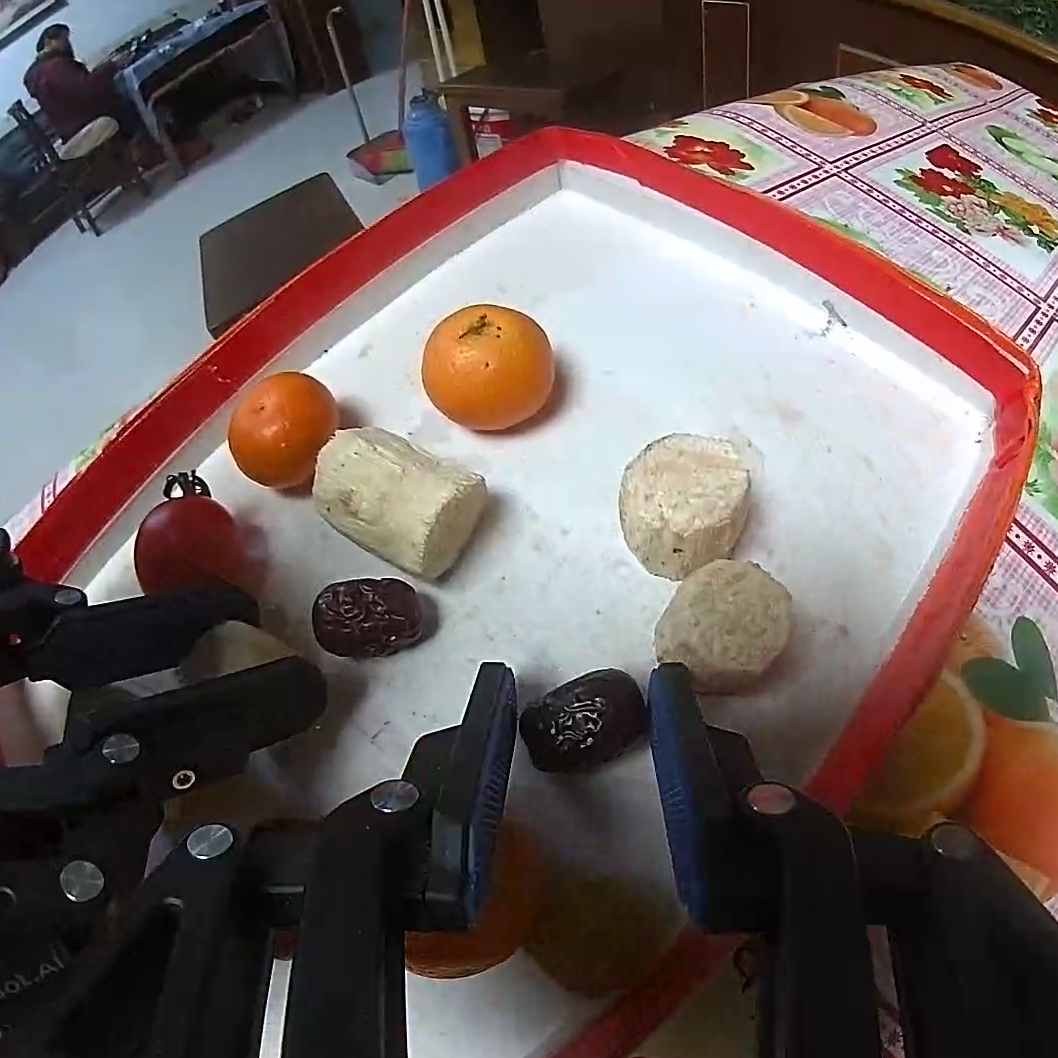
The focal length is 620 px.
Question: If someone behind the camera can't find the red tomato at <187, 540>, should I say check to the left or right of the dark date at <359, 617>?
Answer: left

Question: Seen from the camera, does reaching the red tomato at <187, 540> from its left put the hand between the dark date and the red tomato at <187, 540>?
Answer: no

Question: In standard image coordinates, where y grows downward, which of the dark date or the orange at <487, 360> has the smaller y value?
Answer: the orange

